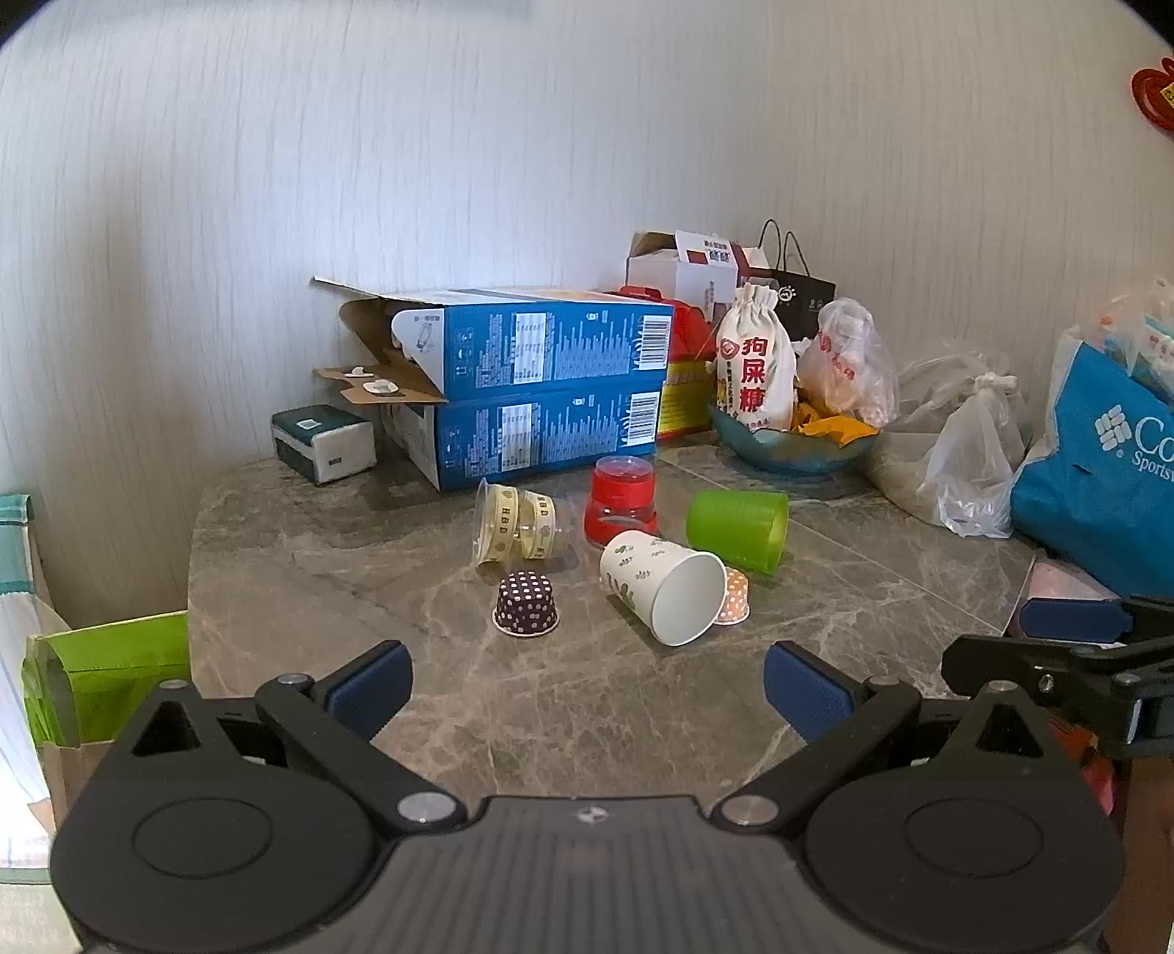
From the viewpoint of someone facing the lens, which side is the dark dotted baking cup seen at (523, 610) on when compared to the green plastic cup seen at (735, 525), left or right?
Answer: right
If the dark dotted baking cup seen at (523, 610)'s image x-coordinate (increasing rightward) were mistakenly reported using the green plastic cup seen at (735, 525)'s, would the value be too small or too large?
Answer: too large
